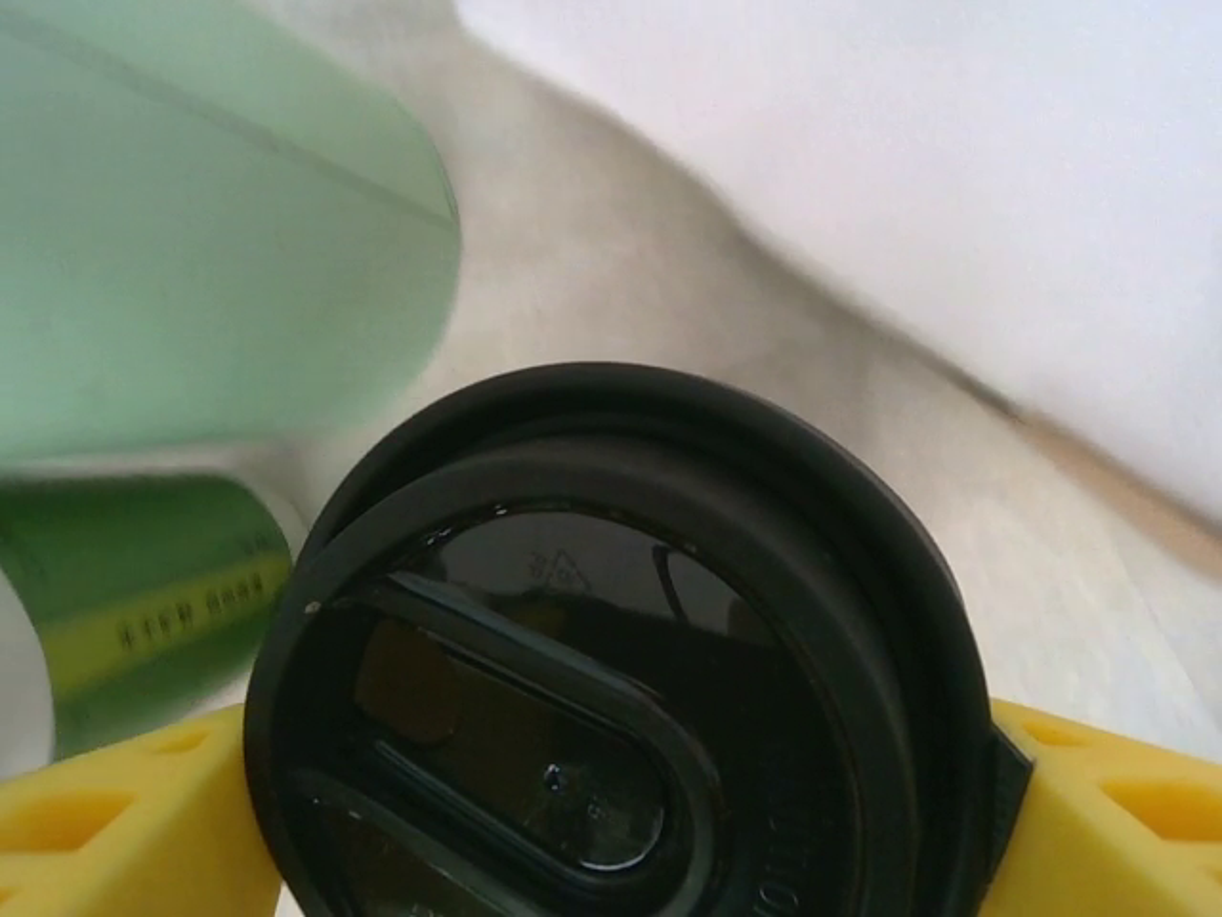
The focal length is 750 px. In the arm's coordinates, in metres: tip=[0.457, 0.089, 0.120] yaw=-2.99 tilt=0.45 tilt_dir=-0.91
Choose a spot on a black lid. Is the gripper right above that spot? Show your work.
Black lid: at (611, 669)
Going straight down, the gripper lands at: (614, 744)
Error right in the image ≈ 0.003 m
Error up in the image ≈ 0.016 m
Image right, in the arm's axes = (cos(yaw), sin(yaw)) = (cos(-2.99), sin(-2.99)) = (-0.989, -0.151)
Image up, in the arm's axes = (-sin(yaw), cos(yaw)) = (0.151, -0.989)
Move = error right × image right + error up × image up = 0.003 × (-0.989, -0.151) + 0.016 × (0.151, -0.989) = (-0.001, -0.016) m
Target = tip + move = (0.457, 0.089) + (-0.001, -0.016) = (0.456, 0.073) m
Length of the move = √((-0.001)² + (-0.016)²) = 0.016 m
Lined up (within 0.02 m)? 0.016 < 0.02, so yes
